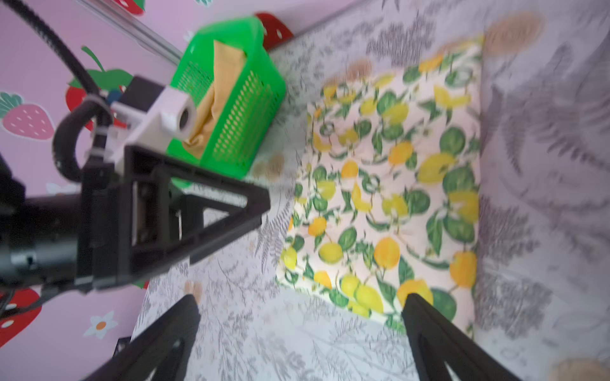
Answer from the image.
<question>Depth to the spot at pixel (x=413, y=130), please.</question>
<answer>About 206 mm</answer>
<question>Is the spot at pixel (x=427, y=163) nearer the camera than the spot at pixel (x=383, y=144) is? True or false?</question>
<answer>True</answer>
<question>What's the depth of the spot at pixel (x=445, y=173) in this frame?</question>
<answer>About 177 mm</answer>
